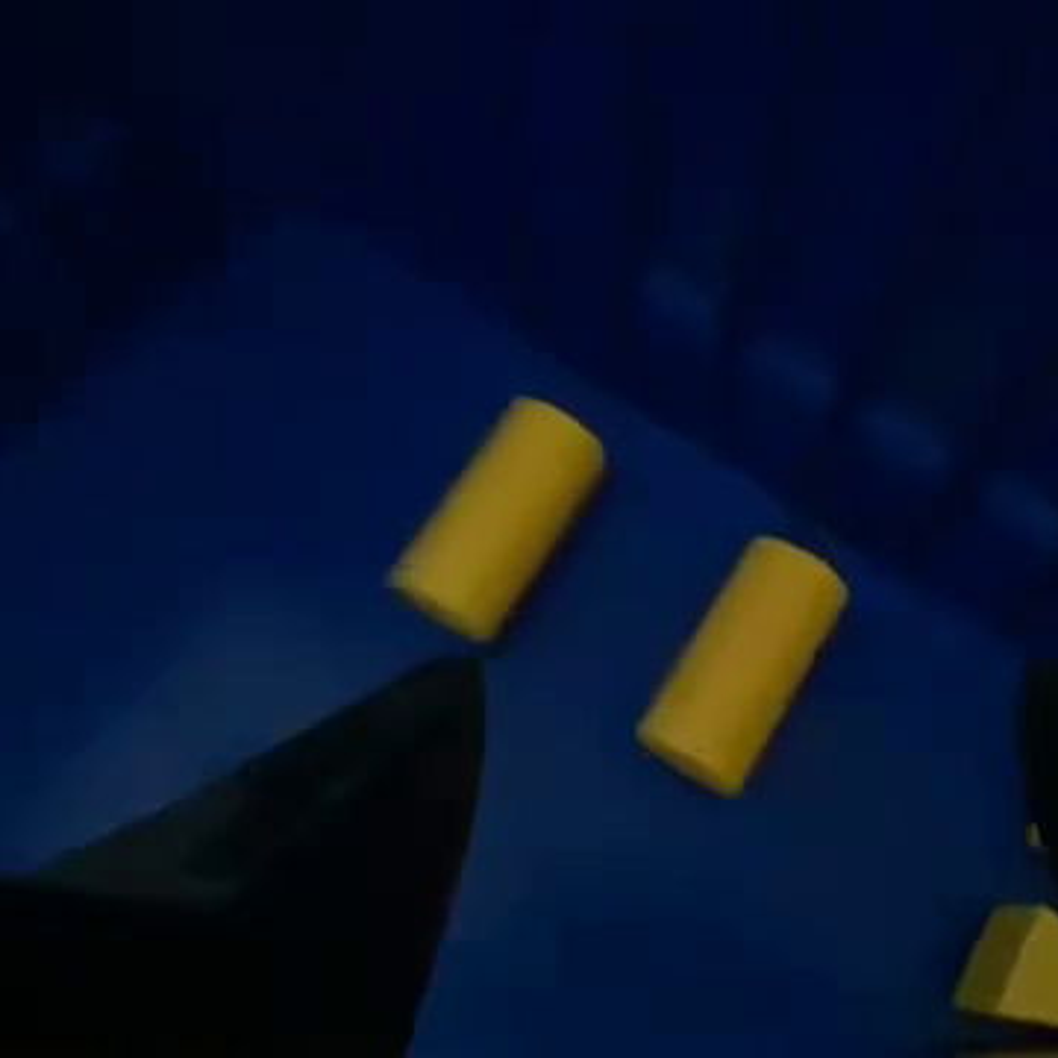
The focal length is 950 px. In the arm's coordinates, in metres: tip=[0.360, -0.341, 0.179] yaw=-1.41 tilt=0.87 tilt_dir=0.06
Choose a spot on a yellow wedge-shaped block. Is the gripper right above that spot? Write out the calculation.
Yellow wedge-shaped block: pixel (1038, 971)
Spot straight below the gripper: (630, 887)
Error right in the image ≈ 0.088 m
Error up in the image ≈ -0.020 m
Image right, in the arm's axes = (cos(yaw), sin(yaw)) = (cos(-1.41), sin(-1.41)) = (0.160, -0.987)
Image up, in the arm's axes = (-sin(yaw), cos(yaw)) = (0.987, 0.160)
Move = error right × image right + error up × image up = 0.088 × (0.160, -0.987) + (-0.020) × (0.987, 0.160) = (-0.006, -0.090) m
Goal = tip + move = (0.360, -0.341) + (-0.006, -0.090) = (0.354, -0.431) m
Distance to move = √((-0.006)² + (-0.090)²) = 0.090 m
Lined up (within 0.02 m)? 0.090 ≥ 0.02, so no
